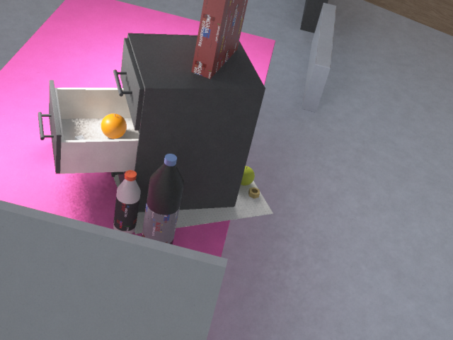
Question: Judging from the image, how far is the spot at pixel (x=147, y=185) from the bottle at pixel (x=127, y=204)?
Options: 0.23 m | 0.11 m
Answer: 0.11 m

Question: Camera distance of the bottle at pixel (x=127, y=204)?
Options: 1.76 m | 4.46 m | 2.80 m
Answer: 1.76 m

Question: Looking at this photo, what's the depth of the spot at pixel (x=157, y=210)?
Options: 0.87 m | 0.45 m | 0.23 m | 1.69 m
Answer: 1.69 m

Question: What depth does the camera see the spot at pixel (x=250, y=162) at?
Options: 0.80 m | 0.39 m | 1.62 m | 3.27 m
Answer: 3.27 m

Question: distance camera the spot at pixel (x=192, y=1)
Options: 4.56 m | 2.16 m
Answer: 4.56 m

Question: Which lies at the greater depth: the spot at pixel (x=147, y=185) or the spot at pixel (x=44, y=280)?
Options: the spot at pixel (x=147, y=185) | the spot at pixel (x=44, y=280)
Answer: the spot at pixel (x=147, y=185)

